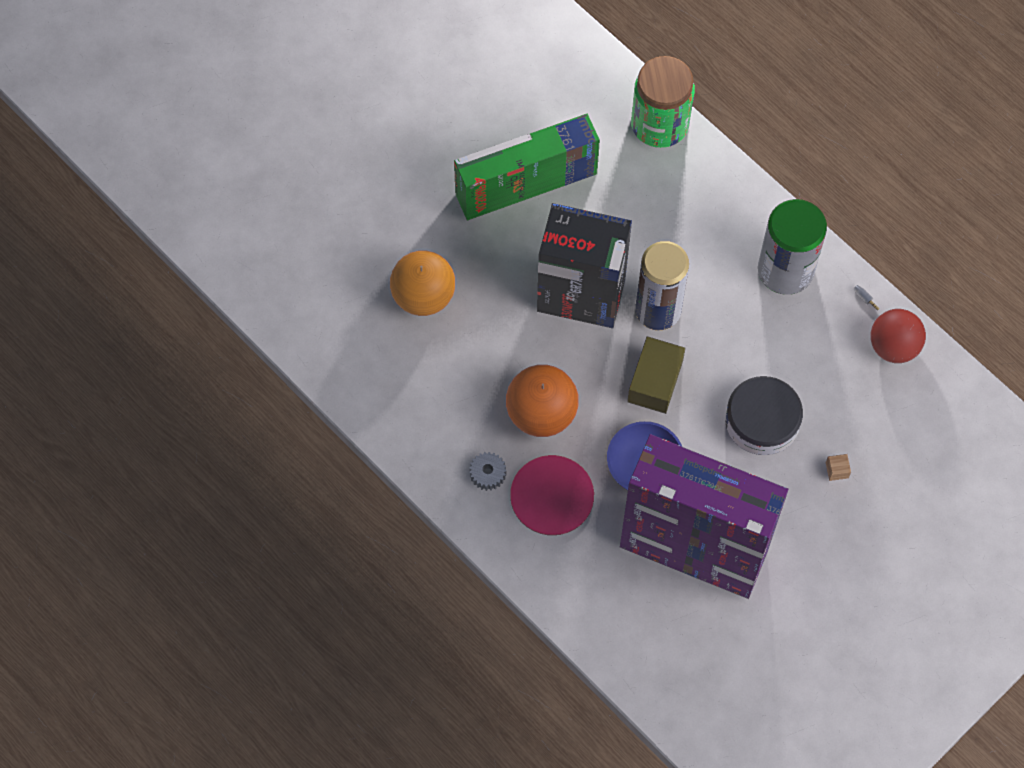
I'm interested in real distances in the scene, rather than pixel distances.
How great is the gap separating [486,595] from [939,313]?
2.634ft

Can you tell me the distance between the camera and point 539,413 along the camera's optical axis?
2557mm

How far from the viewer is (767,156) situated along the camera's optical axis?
3560 millimetres

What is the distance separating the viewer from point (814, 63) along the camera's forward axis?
142.58 inches

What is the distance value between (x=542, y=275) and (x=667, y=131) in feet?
0.87

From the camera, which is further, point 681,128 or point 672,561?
point 681,128

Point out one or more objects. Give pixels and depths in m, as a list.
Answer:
- can [763, 415]: 2.591 m

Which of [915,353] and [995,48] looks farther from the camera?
[995,48]

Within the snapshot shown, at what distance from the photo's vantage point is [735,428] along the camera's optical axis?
2.59 metres

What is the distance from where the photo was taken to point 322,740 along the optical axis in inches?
126.64

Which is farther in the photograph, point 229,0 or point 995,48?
point 995,48

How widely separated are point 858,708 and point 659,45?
1440mm

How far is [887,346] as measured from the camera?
2.61 m

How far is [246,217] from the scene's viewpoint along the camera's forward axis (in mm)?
2721

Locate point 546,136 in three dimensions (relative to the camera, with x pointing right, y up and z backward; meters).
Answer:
(0.040, 0.284, -2.664)

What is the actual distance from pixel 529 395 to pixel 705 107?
115.7 cm

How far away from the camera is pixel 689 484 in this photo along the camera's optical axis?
237.1 cm

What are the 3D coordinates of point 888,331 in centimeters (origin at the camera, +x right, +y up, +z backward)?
(42.2, 5.9, -260.5)
